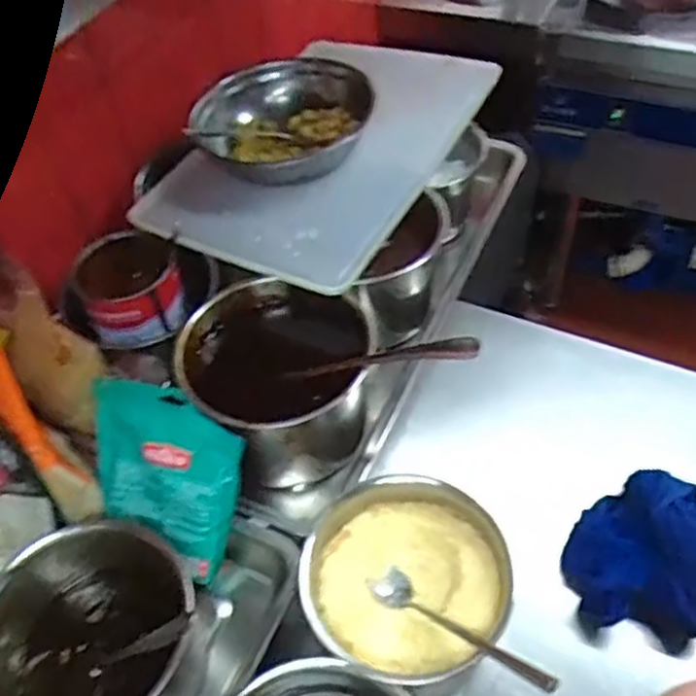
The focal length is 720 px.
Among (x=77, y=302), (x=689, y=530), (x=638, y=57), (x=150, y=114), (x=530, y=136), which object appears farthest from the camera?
(x=530, y=136)

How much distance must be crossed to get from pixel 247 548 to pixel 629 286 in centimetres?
153.2

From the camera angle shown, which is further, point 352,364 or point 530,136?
point 530,136

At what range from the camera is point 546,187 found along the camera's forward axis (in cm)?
163.3

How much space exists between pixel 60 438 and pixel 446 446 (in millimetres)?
462

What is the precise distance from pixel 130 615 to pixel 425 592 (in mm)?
245

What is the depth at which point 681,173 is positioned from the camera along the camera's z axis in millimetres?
1368

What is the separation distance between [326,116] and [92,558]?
20.60 inches

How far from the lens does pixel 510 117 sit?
1440 millimetres

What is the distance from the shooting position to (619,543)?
1.986ft

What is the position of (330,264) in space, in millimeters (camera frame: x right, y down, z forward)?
(-18, -83, 717)

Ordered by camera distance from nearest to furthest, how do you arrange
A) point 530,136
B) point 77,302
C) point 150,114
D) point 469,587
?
point 469,587 < point 77,302 < point 150,114 < point 530,136

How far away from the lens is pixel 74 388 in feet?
2.13

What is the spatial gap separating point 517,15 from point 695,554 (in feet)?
4.04

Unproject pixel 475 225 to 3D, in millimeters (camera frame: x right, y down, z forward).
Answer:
(164, -158, 923)

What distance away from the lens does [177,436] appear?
0.59 meters

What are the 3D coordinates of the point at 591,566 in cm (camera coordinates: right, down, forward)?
(20.5, 18.3, 60.5)

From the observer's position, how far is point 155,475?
60.2cm

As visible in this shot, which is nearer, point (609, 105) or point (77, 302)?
point (77, 302)

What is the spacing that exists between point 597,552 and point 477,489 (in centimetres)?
31.0

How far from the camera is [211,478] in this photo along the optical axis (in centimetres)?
59.0

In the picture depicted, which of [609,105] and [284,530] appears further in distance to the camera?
[609,105]

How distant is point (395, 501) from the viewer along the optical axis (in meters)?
0.60
